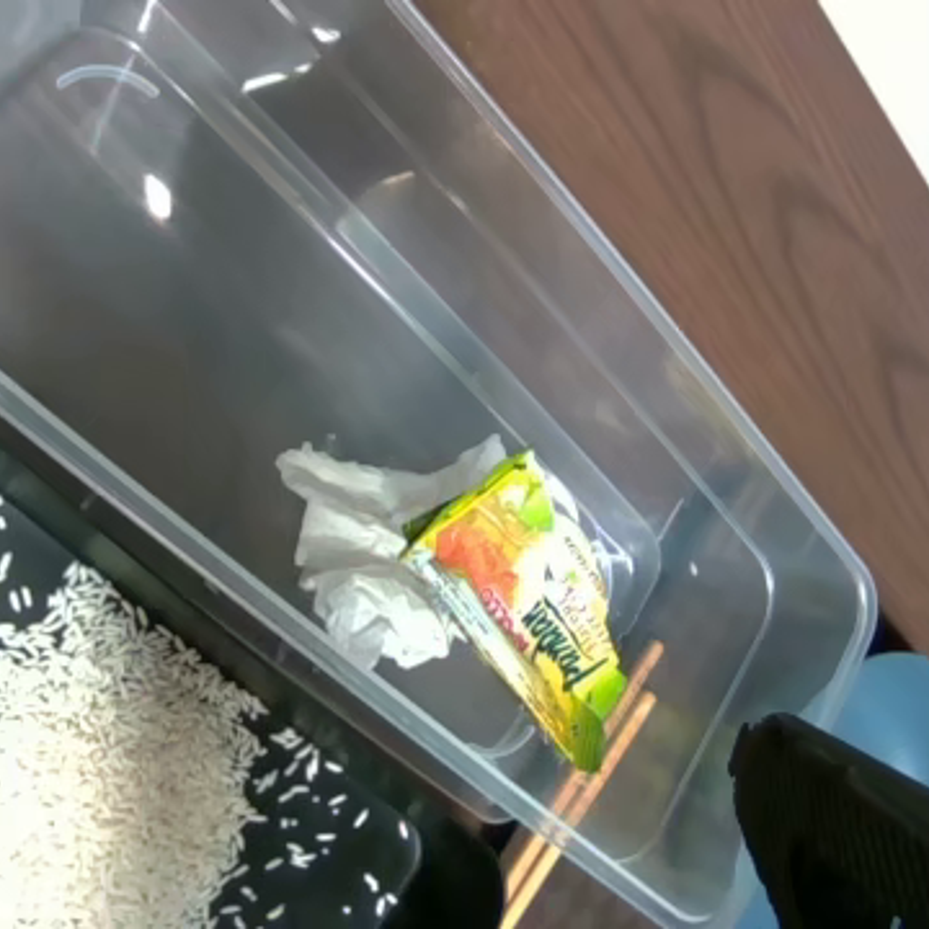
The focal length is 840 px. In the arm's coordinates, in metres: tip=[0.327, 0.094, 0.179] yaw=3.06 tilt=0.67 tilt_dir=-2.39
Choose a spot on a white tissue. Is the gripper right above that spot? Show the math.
White tissue: at (362, 499)
Going straight down, the gripper lands at: (70, 585)
Error right in the image ~ 0.088 m
Error up in the image ~ 0.027 m
Image right, in the arm's axes = (cos(yaw), sin(yaw)) = (cos(3.06), sin(3.06)) = (-0.997, 0.082)
Image up, in the arm's axes = (-sin(yaw), cos(yaw)) = (-0.082, -0.997)
Move = error right * image right + error up * image up = 0.088 * (-0.997, 0.082) + 0.027 * (-0.082, -0.997) = (-0.090, -0.020) m
New position = tip + move = (0.327, 0.094) + (-0.090, -0.020) = (0.237, 0.074) m
Distance to move = sqrt((-0.090)**2 + (-0.020)**2) = 0.092 m
Lined up (within 0.02 m)? 0.092 >= 0.02, so no
